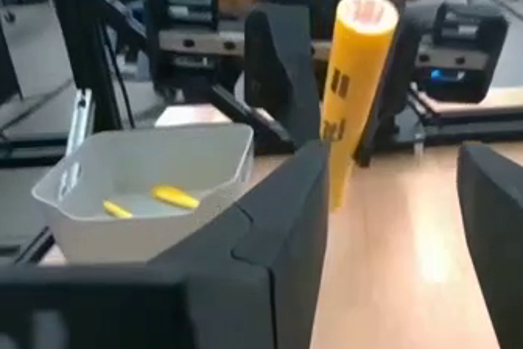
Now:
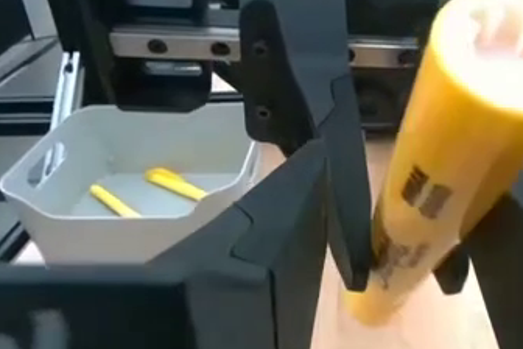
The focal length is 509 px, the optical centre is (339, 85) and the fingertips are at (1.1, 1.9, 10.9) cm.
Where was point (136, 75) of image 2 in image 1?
[168, 67]
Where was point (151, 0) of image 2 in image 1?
[183, 16]
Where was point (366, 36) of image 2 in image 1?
[322, 39]
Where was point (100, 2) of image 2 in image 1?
[153, 13]
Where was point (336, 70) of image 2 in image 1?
[303, 54]
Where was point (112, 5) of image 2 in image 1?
[159, 16]
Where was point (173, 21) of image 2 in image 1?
[199, 27]
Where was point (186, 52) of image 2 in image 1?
[207, 47]
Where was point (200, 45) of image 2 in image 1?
[216, 43]
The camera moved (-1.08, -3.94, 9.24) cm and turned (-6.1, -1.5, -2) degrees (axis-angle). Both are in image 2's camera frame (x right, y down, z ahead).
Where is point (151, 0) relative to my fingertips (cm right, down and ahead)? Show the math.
Same point in image 1: (183, 16)
Lens distortion: small
With the camera's turn undone = (183, 16) rotated by (6.1, 1.5, 2) degrees = (198, -45)
Shift in x = 198 - 151 = 47 px
Pixels from centre = 198 - 339 = -141 px
Depth = (focal length · move right - pixels from centre · move ahead) / shift = (509 · (-1.08) - (-141) · 9.24) / 47 = (-549.72 - (-1302.84)) / 47 = 753.12 / 47 = 16.0 cm
Right of the camera = (x - centre x) · depth / focal length = (151 - 339) · 16.0 / 509 = -5.9 cm
Down from the camera = (y - centre y) · depth / focal length = (0 - 85) · 16.0 / 509 = -2.7 cm
From the fingertips = (right, down, depth) - fingertips = (-5.9, -2.7, 16.0) - (1.1, 1.9, 10.9) = (-7.0, -4.6, 5.1) cm
Is that point where the fingertips would close? no
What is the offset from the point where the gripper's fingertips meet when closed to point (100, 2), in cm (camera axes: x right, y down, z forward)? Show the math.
Same point in image 1: (153, 13)
Lens distortion: small
With the camera's turn undone = (153, 13) rotated by (6.1, 1.5, 2) degrees = (168, -49)
Shift in x = 168 - 100 = 68 px
Pixels from centre = 168 - 339 = -171 px
Depth = (focal length · move right - pixels from centre · move ahead) / shift = (509 · (-1.08) - (-171) · 9.24) / 68 = (-549.72 - (-1580.04)) / 68 = 1030.32 / 68 = 15.2 cm
Right of the camera = (x - centre x) · depth / focal length = (100 - 339) · 15.2 / 509 = -7.1 cm
Down from the camera = (y - centre y) · depth / focal length = (2 - 85) · 15.2 / 509 = -2.5 cm
From the fingertips = (right, down, depth) - fingertips = (-7.1, -2.5, 15.2) - (1.1, 1.9, 10.9) = (-8.2, -4.4, 4.3) cm
Is that point where the fingertips would close? no
